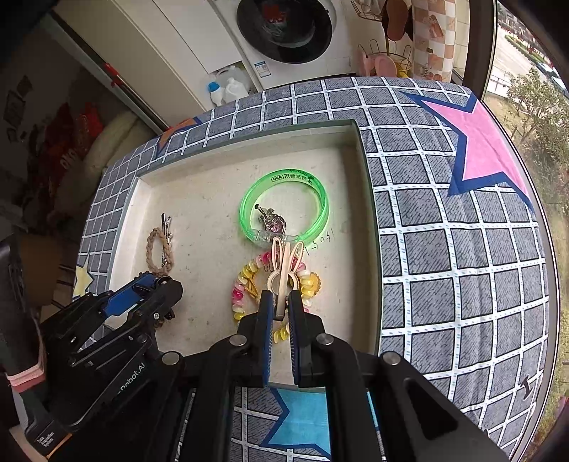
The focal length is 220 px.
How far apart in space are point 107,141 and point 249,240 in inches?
44.79

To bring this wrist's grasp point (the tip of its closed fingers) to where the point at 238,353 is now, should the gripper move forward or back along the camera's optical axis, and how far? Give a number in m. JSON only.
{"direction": "back", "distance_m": 0.057}

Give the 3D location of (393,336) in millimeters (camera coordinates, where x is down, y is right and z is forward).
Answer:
(67, 83, 132)

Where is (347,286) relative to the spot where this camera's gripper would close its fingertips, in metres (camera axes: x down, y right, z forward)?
(-0.005, 0.049, 0.023)

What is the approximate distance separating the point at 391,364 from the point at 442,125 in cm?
24.4

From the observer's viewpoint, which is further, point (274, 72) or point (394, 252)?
point (274, 72)

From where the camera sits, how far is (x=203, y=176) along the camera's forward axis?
0.241m

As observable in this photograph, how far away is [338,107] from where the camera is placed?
0.705ft

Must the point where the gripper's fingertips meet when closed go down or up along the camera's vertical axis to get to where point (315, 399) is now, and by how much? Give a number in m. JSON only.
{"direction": "down", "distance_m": 0.082}

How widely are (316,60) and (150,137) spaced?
1079 mm

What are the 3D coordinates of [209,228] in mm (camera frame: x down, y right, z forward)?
(-14, -69, 210)

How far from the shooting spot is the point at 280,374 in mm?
146

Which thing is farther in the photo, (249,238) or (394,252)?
(249,238)

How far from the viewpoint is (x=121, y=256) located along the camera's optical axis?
229 millimetres

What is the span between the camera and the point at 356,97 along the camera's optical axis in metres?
0.210

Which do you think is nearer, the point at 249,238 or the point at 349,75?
the point at 249,238

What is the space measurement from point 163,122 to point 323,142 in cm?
108.9

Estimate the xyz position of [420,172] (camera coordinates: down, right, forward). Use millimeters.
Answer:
(-63, 129, 161)

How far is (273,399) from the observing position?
0.468ft

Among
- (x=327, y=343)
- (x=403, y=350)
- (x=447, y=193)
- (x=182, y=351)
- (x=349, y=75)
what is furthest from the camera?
(x=349, y=75)

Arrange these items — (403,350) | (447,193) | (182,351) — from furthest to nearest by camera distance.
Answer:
(182,351)
(447,193)
(403,350)

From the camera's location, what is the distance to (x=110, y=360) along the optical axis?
0.083 meters

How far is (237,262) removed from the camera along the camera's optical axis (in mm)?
187

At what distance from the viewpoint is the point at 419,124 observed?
17.3 cm

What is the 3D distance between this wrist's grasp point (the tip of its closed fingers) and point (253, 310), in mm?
44

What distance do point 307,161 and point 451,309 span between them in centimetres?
18.0

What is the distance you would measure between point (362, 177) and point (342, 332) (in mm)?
124
